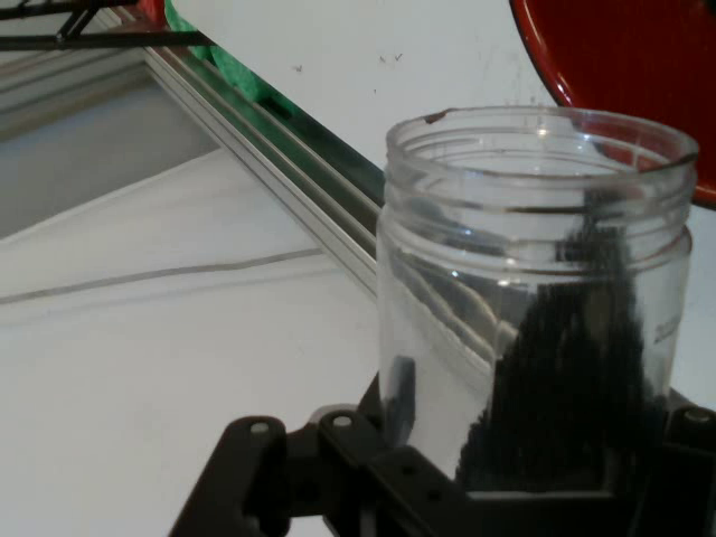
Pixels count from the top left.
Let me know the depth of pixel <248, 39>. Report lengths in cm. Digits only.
60.8
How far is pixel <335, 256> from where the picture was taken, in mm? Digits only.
708
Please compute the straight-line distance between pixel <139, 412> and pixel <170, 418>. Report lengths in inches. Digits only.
1.3
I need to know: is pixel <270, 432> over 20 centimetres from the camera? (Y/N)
N
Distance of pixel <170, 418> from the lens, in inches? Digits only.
24.3
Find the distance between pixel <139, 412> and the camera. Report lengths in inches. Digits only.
24.6
